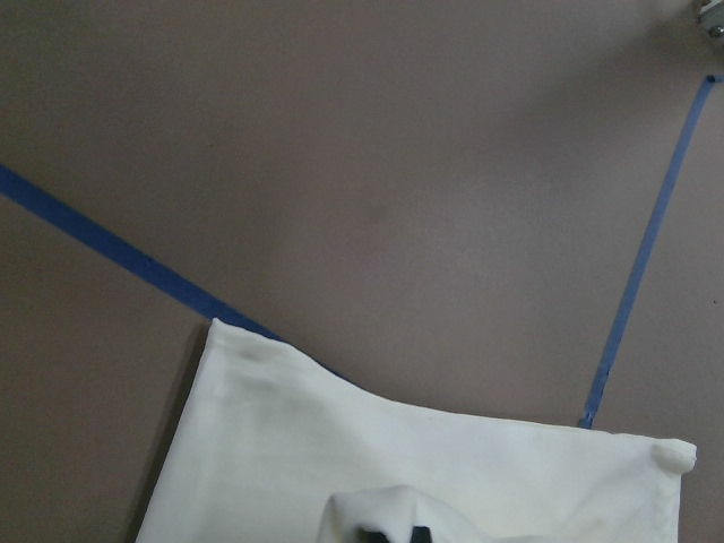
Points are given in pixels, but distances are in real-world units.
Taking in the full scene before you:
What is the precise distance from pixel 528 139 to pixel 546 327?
11.8 centimetres

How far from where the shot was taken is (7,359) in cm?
21.0

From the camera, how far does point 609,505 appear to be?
310 mm

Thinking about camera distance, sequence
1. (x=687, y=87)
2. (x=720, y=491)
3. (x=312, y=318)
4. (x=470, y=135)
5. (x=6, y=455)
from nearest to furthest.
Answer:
1. (x=6, y=455)
2. (x=312, y=318)
3. (x=470, y=135)
4. (x=720, y=491)
5. (x=687, y=87)

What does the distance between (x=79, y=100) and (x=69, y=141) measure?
2.0 cm

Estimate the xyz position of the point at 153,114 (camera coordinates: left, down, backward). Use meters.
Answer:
(0.097, -0.074, -0.245)

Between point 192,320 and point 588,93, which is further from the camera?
point 588,93

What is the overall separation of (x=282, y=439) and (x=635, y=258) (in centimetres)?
26.0

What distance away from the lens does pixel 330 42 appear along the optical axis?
28.5 centimetres

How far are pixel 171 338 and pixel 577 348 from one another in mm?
234

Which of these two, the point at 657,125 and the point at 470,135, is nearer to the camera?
the point at 470,135

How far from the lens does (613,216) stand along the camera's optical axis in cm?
35.0

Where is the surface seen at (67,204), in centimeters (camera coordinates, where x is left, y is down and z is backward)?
(12.7, -3.0, -22.7)

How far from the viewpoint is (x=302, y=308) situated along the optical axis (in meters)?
0.259

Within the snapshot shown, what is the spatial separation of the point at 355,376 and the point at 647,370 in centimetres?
20.5

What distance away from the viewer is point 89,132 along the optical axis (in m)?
0.234

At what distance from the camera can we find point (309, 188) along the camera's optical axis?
10.61 inches

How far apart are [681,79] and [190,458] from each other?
42.1 cm

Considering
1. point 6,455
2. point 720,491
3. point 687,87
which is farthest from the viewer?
point 687,87

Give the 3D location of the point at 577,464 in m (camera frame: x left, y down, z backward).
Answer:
(-0.125, 0.111, -0.306)

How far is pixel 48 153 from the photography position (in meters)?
0.226

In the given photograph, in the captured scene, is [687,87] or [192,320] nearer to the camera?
[192,320]

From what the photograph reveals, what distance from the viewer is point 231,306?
0.809 feet
